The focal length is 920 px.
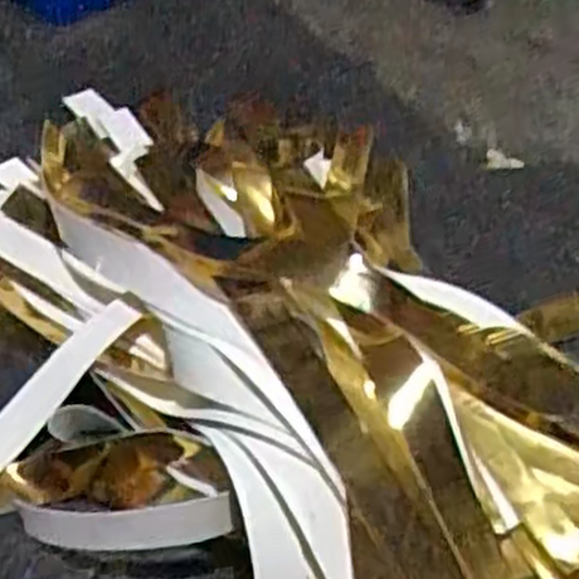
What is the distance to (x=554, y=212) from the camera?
2.462ft

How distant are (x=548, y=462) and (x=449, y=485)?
7.6 centimetres

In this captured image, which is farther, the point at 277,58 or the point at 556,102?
the point at 277,58

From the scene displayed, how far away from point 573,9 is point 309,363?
23.20 inches

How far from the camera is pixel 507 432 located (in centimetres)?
54.5

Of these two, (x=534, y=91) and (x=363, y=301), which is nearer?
(x=363, y=301)

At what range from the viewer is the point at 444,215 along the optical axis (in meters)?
0.746

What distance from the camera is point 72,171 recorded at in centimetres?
70.9

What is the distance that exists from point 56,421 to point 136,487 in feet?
0.218

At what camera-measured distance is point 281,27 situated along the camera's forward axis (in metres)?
0.957

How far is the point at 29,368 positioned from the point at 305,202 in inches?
9.01

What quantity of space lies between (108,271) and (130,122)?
0.673 ft

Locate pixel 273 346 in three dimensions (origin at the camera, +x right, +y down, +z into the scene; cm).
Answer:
(-1.0, 3.5, 57.8)

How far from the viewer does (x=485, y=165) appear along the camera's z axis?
788mm

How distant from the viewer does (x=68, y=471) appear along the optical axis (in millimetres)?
549

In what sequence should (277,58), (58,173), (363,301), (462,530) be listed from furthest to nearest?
1. (277,58)
2. (58,173)
3. (363,301)
4. (462,530)

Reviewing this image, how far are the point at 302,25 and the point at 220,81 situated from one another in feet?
0.418

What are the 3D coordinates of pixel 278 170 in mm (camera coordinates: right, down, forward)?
(-8, -86, 667)

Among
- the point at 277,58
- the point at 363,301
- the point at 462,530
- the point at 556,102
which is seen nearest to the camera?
the point at 462,530

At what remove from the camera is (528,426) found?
1.824 ft

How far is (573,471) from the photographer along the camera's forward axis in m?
0.543

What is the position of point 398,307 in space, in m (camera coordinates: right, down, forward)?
(0.064, 0.010, 0.561)

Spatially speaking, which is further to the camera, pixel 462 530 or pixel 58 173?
pixel 58 173
